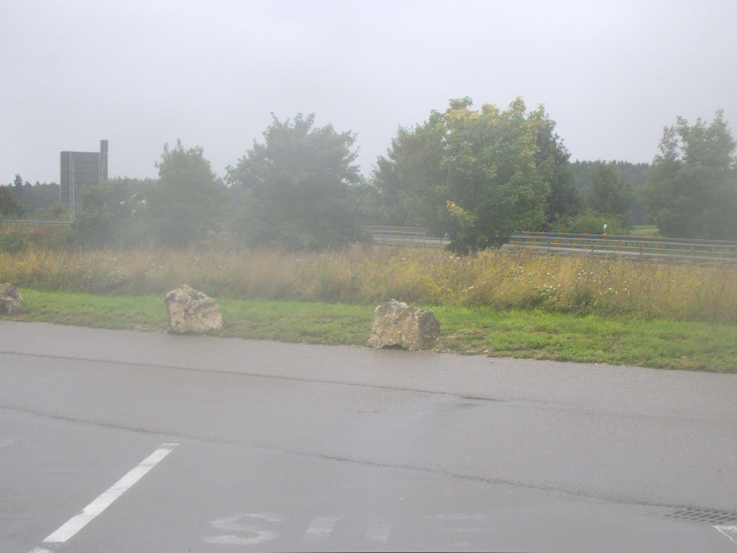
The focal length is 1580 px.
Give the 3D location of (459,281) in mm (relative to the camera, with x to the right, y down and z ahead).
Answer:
(1600, 84, 27950)

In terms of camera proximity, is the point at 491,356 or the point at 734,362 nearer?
the point at 734,362

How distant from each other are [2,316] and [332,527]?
19.4 metres

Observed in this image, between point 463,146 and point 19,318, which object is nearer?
point 19,318

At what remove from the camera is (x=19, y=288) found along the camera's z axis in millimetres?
27651

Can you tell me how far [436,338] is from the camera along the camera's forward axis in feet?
64.3

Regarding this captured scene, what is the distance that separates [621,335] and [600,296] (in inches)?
88.8

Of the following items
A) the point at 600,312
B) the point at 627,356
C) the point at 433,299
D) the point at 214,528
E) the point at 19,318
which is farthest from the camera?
the point at 19,318

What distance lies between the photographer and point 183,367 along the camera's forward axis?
18.3 metres

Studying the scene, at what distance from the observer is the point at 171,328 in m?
23.7

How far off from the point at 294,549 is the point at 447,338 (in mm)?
11539

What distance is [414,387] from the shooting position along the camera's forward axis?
51.5ft

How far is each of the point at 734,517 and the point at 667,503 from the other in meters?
0.58

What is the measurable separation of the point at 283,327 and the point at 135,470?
1182cm

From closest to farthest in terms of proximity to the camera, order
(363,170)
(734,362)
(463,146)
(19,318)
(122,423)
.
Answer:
(122,423), (734,362), (19,318), (463,146), (363,170)

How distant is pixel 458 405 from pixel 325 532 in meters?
5.68

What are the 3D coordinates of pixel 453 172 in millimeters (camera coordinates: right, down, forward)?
(3077, -3736, 56775)

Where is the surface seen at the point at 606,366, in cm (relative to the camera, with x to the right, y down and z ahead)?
(263, 98, 1734)

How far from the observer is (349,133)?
76.6 m

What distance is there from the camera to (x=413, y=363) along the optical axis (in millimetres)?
18190

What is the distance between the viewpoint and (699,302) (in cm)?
2193

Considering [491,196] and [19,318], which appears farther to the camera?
[491,196]

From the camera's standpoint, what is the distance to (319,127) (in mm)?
77706
